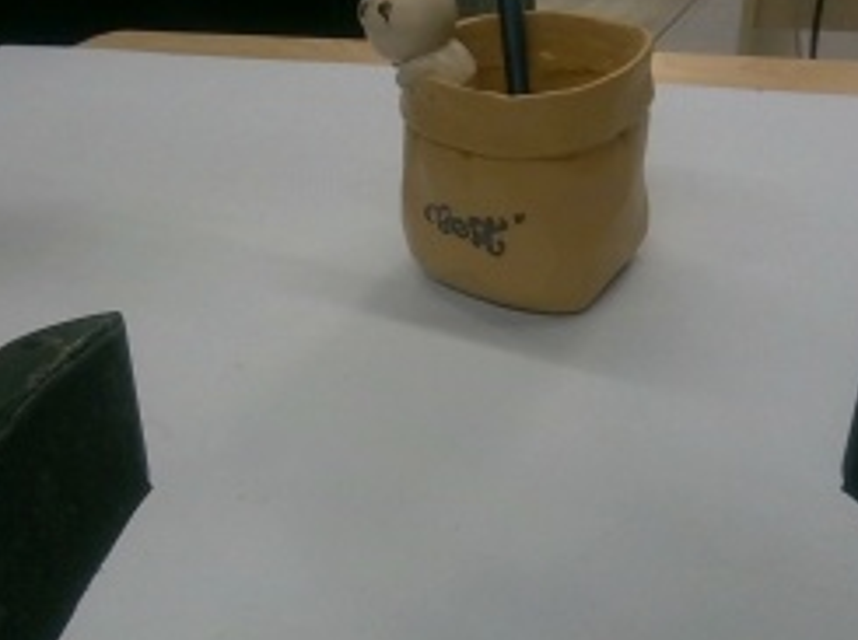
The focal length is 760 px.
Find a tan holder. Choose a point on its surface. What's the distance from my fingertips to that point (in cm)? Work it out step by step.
Where the fingertips would meet: pixel (500, 407), depth ≈ 11.2 cm
Tan holder: pixel (530, 162), depth ≈ 21.9 cm
Ahead = object depth − fingertip depth = 21.9 − 11.2 = 10.7 cm
Right of the fingertips ≈ 1.7 cm
Down from the fingertips ≈ -6.4 cm
Straight-line distance = √(ahead² + right² + down²) = √(10.7² + 1.7² + (-6.4)²) = 12.6 cm
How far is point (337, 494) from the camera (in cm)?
20.7
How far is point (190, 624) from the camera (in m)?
0.182
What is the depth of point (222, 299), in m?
0.292
